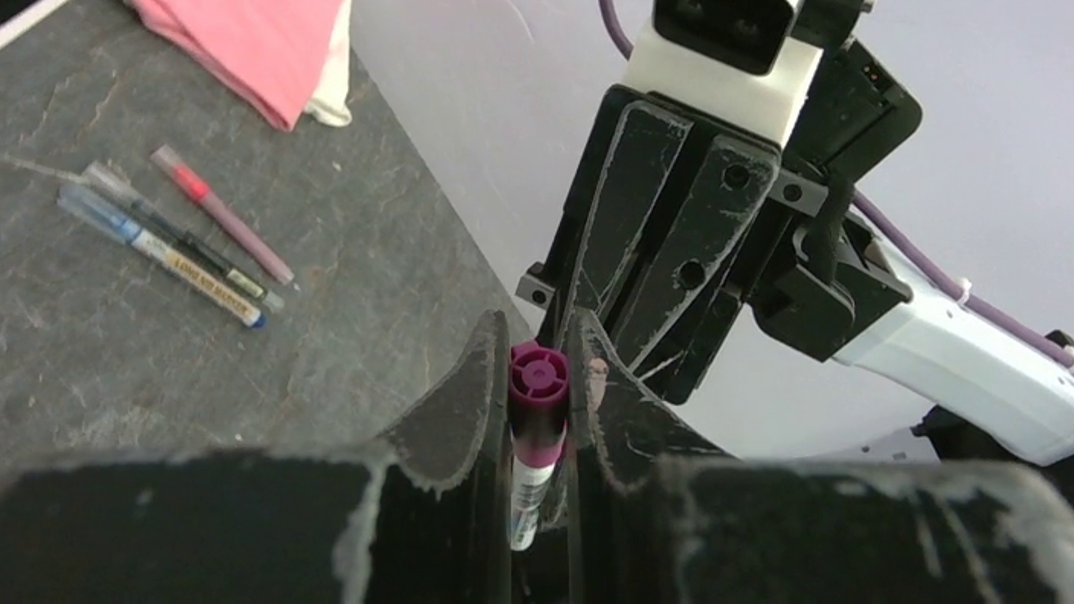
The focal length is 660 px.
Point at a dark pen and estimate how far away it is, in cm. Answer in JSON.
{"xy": [101, 177], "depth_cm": 36.9}
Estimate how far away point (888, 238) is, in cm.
35.8
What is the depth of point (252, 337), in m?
0.42
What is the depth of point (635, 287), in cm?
20.6
